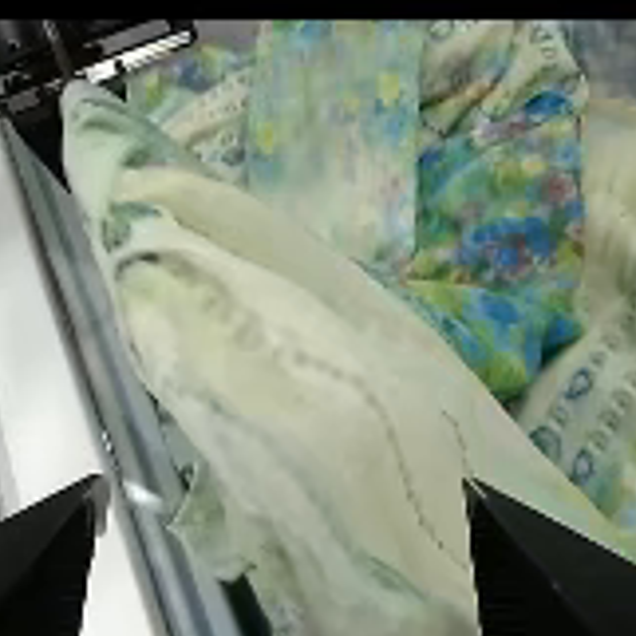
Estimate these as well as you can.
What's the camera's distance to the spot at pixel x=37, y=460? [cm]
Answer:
approximately 59.1 centimeters
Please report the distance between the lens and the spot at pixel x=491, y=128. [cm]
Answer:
approximately 53.9 centimeters
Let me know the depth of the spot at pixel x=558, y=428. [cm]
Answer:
approximately 44.5 centimeters
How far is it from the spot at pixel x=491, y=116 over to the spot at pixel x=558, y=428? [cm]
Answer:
approximately 20.0 centimeters
